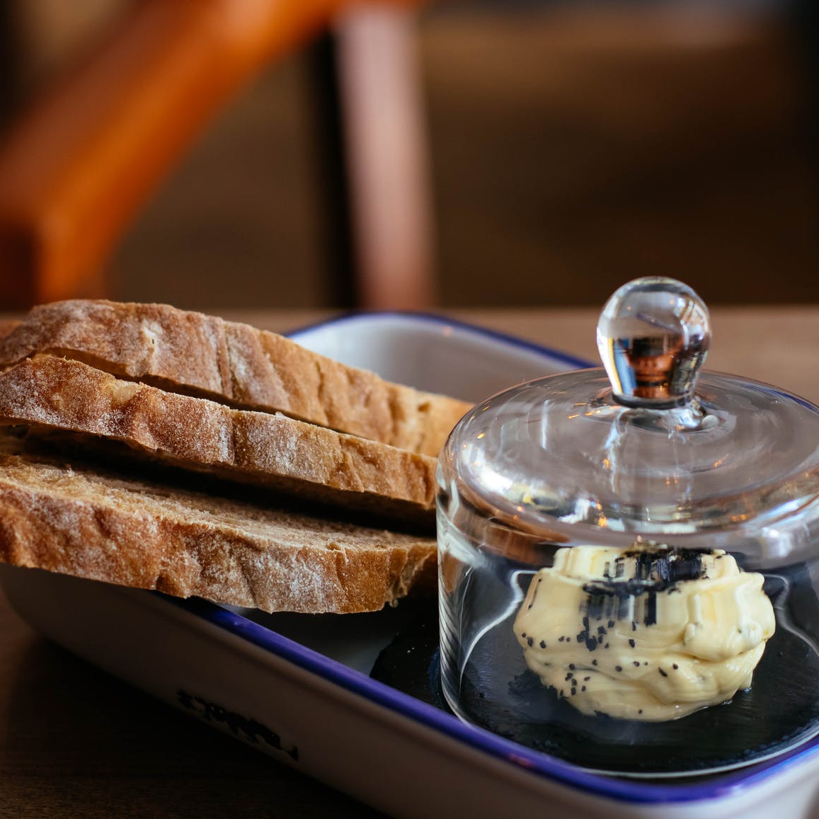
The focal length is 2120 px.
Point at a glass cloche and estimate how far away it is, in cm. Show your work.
Location: (649, 553)
Edges: (649, 277), (649, 773)
Size in pixels = 773 - 277 = 496 px
Actual size ≈ 10.2 cm
Depth = focal length × actual size / size in pixels = 2120 × 10.2 / 496 = 43.6 cm
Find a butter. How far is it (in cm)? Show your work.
Location: (643, 630)
Edges: (513, 630), (774, 630)
Size in pixels = 774 - 513 = 261 px
Actual size ≈ 5.3 cm
Depth = focal length × actual size / size in pixels = 2120 × 5.3 / 261 = 43.0 cm
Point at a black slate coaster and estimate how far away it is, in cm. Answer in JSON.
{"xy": [662, 738], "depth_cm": 43.1}
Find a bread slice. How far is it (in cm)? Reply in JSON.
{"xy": [153, 533], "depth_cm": 44.3}
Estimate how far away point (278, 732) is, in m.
0.441
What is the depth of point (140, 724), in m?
0.472
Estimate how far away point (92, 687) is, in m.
0.489
